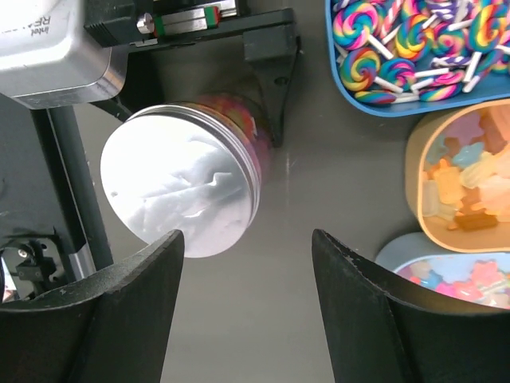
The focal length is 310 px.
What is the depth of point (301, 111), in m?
0.238
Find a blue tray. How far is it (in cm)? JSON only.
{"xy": [495, 87], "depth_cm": 19.5}
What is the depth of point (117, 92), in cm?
10.2
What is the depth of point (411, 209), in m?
0.232
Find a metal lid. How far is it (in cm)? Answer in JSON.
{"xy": [178, 171], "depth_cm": 15.1}
